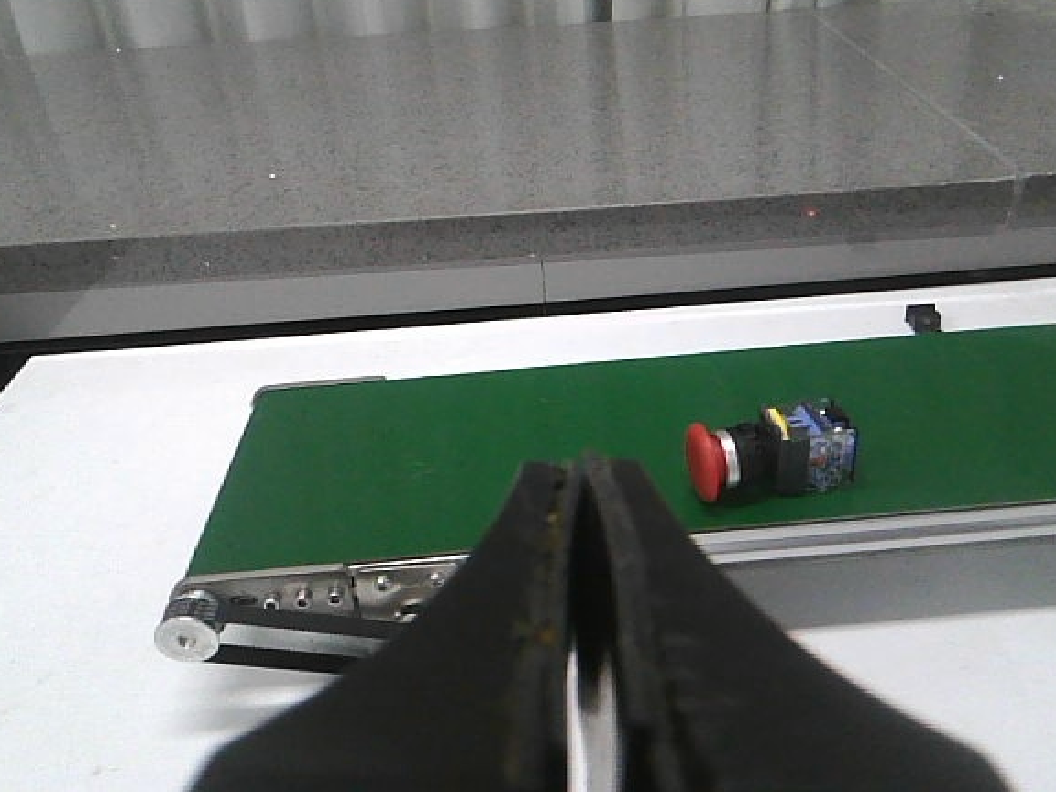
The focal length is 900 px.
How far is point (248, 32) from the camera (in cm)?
121.9
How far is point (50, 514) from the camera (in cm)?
56.1
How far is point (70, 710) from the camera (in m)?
0.437
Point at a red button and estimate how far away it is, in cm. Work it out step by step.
Position in the image: (701, 446)
Endpoints: (696, 422), (715, 498)
Span in the image = √((715 - 696)² + (498 - 422)²) = 78 px
True span ≈ 3.8 cm
Distance = focal length · true span / span in the image = 900 · 3.8 / 78 = 43.8 cm
